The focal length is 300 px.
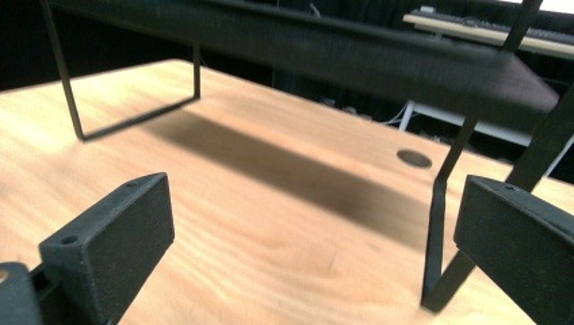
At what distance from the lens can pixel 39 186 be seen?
193 mm

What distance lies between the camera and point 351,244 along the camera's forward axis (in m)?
0.189

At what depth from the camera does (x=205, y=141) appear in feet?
0.895

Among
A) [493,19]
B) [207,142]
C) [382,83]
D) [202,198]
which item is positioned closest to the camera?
[382,83]

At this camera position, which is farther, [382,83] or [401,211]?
[401,211]

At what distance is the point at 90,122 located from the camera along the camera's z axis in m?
0.274

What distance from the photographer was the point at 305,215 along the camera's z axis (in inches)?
8.07

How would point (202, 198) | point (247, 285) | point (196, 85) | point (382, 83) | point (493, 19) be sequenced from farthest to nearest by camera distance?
1. point (493, 19)
2. point (196, 85)
3. point (202, 198)
4. point (247, 285)
5. point (382, 83)

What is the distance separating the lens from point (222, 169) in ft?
0.779

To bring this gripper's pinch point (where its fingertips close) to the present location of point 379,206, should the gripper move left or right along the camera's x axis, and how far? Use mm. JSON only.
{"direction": "right", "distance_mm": 63}

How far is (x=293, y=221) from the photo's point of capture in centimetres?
19.9

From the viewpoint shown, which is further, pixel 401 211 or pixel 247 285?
pixel 401 211

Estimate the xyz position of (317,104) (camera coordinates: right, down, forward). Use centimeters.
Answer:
(4.2, -7.7, 39.6)

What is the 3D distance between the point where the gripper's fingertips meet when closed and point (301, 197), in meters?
0.112

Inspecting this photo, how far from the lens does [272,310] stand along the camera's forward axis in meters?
0.143

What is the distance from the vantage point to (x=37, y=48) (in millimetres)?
770

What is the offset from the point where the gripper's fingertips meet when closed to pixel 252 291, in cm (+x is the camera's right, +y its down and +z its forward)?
(-2.6, 6.0, 3.8)

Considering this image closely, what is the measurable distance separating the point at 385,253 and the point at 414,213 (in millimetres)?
57

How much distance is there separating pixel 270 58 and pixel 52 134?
22.5cm

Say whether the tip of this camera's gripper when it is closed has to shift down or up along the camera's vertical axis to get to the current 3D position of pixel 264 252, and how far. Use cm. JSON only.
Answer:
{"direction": "down", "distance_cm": 4.6}

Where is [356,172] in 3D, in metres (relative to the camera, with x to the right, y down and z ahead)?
(0.063, 0.009, 0.263)

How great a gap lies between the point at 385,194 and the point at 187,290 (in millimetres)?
165

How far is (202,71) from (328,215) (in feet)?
1.123

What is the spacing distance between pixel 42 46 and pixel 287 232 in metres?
0.938

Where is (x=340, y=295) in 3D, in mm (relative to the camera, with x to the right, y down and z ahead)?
(29, 71, 156)

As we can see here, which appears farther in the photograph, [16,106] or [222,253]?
[16,106]

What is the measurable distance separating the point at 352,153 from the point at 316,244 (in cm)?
13.2
